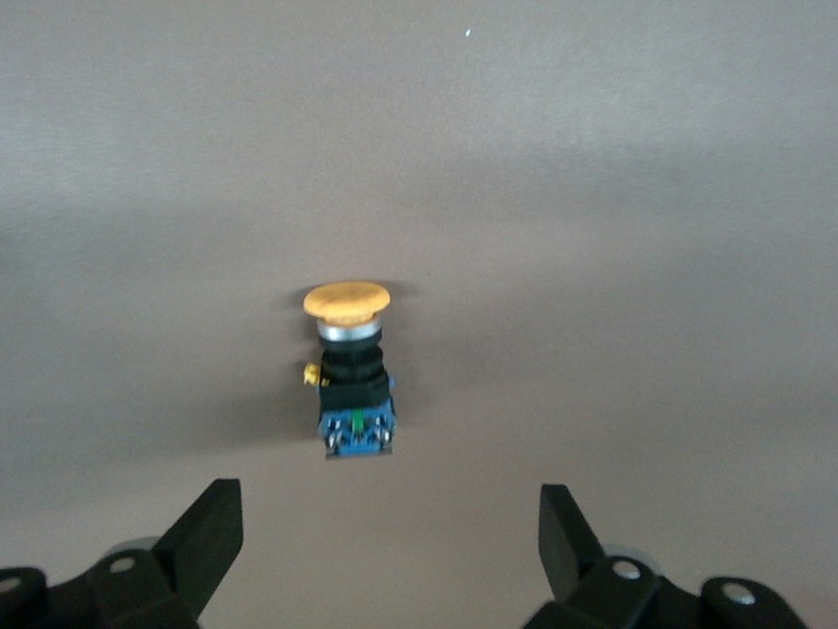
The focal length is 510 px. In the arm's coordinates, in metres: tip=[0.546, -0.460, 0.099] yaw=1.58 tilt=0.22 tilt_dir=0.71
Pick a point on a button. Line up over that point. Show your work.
Button: at (350, 381)
Where the gripper would land: (377, 413)
Offset right in the picture ≈ -0.012 m
Offset up in the picture ≈ 0.015 m
Picture right, in the arm's axes = (cos(yaw), sin(yaw)) = (cos(1.58), sin(1.58)) = (-0.009, 1.000)
Picture up, in the arm's axes = (-sin(yaw), cos(yaw)) = (-1.000, -0.009)
Move = offset right * picture right + offset up * picture up = -0.012 * (-0.009, 1.000) + 0.015 * (-1.000, -0.009) = (-0.015, -0.012) m
Goal = tip + move = (0.546, -0.460) + (-0.015, -0.012) = (0.531, -0.472) m
Length of the move = sqrt((-0.015)^2 + (-0.012)^2) = 0.019 m
Already lined up (within 0.02 m)? 0.019 < 0.02, so yes
